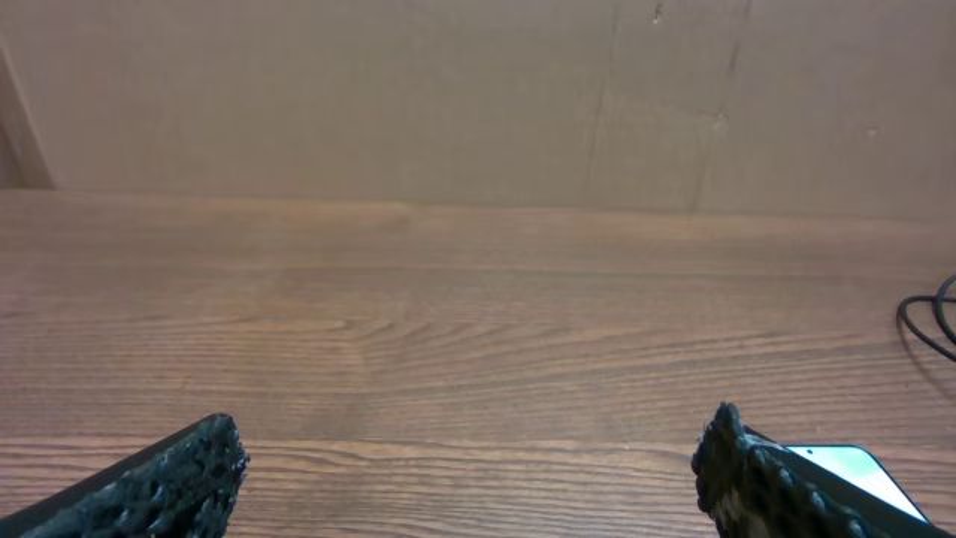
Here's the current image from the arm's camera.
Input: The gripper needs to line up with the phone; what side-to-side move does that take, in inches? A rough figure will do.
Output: 9 right
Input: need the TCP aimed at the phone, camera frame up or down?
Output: down
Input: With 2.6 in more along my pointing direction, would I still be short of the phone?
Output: yep
